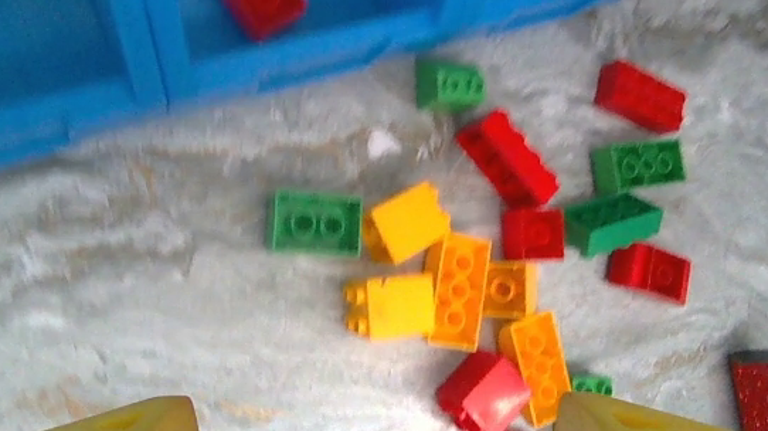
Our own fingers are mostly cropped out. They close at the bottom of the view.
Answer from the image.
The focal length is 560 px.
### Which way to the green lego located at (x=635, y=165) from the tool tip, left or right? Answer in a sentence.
To reach the green lego located at (x=635, y=165), the hand has to go right.

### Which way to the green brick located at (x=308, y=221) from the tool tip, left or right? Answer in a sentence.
With the gripper as reference, the green brick located at (x=308, y=221) sits to the left.

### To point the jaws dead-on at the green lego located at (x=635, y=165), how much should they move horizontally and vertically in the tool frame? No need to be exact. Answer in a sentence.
It's 18 centimetres to the right and 6 centimetres down in the gripper's frame.

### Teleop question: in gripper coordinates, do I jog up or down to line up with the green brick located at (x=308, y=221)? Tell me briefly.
The gripper should go down.

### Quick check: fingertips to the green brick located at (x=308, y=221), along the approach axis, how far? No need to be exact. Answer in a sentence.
The approach depth from the fingertips to the green brick located at (x=308, y=221) is about 20 centimetres.

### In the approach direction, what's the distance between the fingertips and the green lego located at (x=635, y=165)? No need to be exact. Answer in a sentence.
The approach-axis offset between the TCP and the green lego located at (x=635, y=165) is 29 centimetres.

